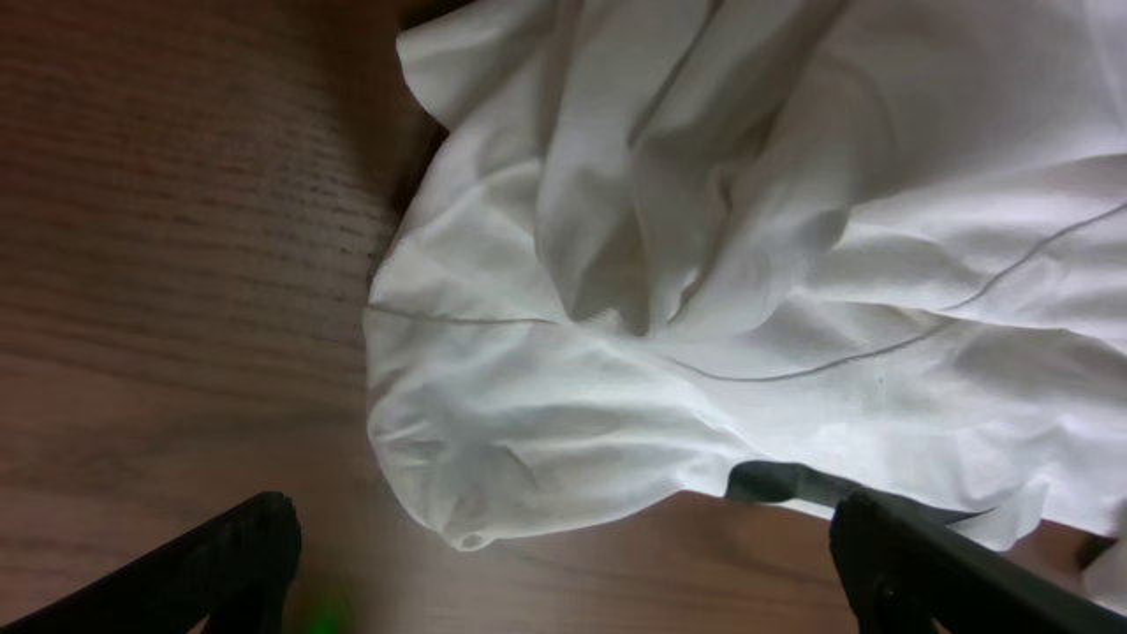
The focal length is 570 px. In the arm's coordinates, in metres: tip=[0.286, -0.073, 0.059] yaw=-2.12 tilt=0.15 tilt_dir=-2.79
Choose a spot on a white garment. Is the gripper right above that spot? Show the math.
White garment: at (761, 247)
Spot straight below the gripper: (543, 386)
Offset right in the picture ≈ 0.027 m
Offset up in the picture ≈ 0.047 m
Picture right, in the arm's axes = (cos(yaw), sin(yaw)) = (cos(-2.12), sin(-2.12)) = (-0.522, -0.853)
Picture up, in the arm's axes = (-sin(yaw), cos(yaw)) = (0.853, -0.522)
Move = offset right × picture right + offset up × picture up = 0.027 × (-0.522, -0.853) + 0.047 × (0.853, -0.522) = (0.026, -0.048) m
New position = tip + move = (0.286, -0.073) + (0.026, -0.048) = (0.312, -0.121) m
Distance to move = √(0.026² + (-0.048)²) = 0.055 m
Lined up (within 0.02 m)? 0.055 ≥ 0.02, so no
